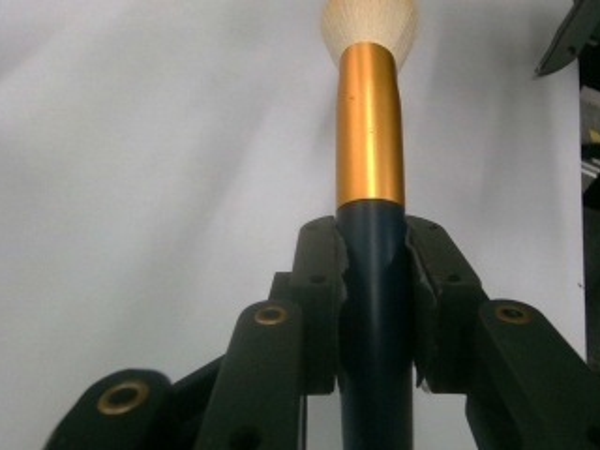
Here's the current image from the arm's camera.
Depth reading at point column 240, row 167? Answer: about 197 mm
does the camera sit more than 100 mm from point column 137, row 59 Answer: yes
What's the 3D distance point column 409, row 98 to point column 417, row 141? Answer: about 35 mm
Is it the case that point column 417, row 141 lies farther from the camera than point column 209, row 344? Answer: yes
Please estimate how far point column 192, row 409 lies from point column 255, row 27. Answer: about 241 mm
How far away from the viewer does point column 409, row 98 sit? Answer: about 245 mm
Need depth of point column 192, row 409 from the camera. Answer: about 65 mm
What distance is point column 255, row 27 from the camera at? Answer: about 252 mm
